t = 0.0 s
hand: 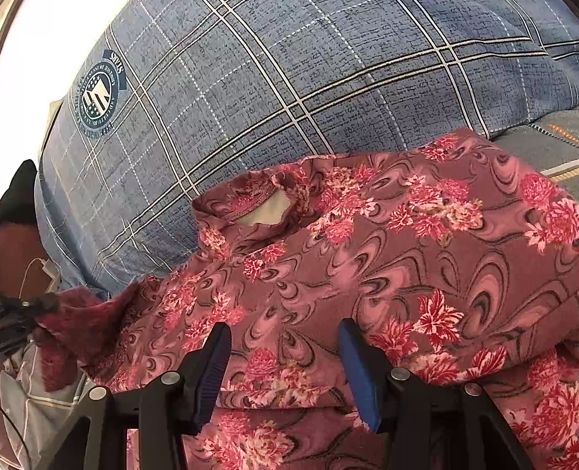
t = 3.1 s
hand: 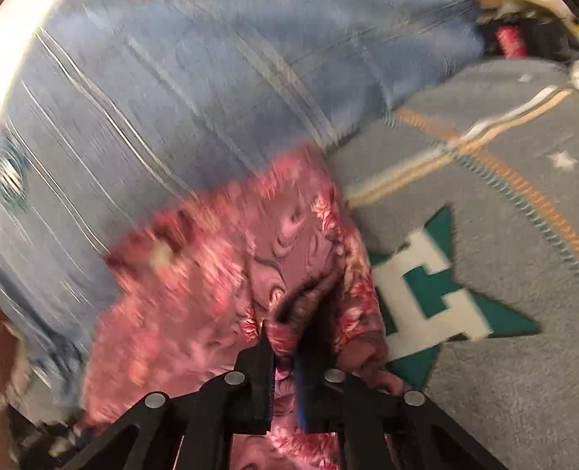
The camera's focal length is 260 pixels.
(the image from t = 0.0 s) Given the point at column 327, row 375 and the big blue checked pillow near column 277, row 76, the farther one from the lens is the big blue checked pillow near column 277, row 76.
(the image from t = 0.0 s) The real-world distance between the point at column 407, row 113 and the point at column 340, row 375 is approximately 19.5 centimeters.
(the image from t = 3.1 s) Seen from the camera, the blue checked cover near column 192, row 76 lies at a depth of 18.0 centimeters.
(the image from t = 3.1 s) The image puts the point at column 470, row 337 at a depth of 8.6 centimeters.
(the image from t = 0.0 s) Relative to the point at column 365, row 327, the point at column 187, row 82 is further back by 11.5 centimeters.
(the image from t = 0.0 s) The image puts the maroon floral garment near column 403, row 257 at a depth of 11.3 centimeters.
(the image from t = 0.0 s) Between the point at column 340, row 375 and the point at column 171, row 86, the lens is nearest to the point at column 340, row 375.
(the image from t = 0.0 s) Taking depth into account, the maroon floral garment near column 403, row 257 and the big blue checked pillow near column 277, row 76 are 18.2 centimeters apart.
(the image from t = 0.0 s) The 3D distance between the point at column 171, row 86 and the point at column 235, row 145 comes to 10.3 centimeters.
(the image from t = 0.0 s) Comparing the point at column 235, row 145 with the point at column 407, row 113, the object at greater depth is the point at column 235, row 145.
